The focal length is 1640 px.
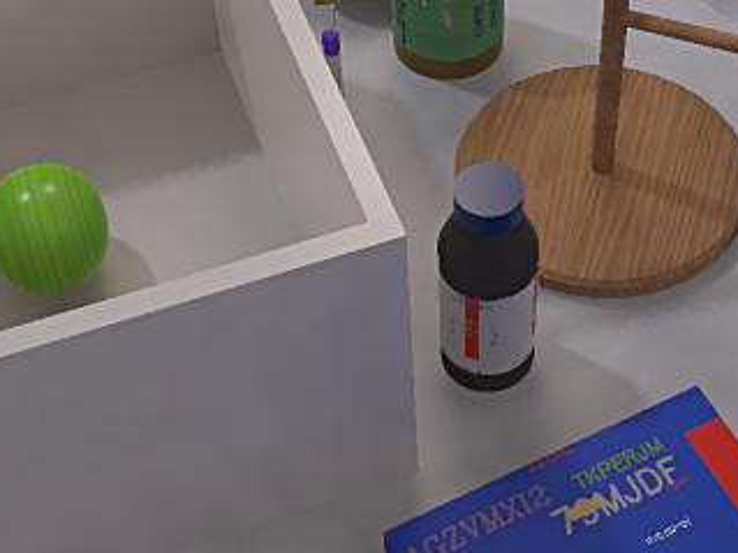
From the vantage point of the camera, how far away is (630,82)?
2.849 ft

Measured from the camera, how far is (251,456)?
69.2 centimetres

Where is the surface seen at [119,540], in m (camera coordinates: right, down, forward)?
(-0.105, 0.111, 0.706)

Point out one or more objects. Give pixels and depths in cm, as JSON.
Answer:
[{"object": "bottle", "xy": [486, 281], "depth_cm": 70.3}]

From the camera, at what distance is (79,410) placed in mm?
628

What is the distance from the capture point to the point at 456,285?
71.4cm

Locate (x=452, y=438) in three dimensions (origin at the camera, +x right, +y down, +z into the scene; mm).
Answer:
(38, 74, 757)

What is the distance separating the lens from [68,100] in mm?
895

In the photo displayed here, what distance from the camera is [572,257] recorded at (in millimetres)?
799

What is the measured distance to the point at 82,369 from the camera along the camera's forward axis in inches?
23.97

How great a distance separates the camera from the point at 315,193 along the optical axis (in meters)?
0.73
